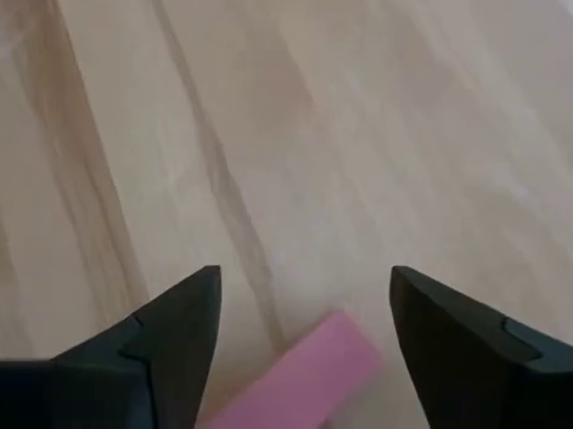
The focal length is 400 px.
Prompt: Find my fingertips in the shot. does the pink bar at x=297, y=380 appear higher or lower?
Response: Lower.

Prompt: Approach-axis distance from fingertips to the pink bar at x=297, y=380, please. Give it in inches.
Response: 0.3 inches.

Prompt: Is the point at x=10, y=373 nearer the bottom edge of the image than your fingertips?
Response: Yes.

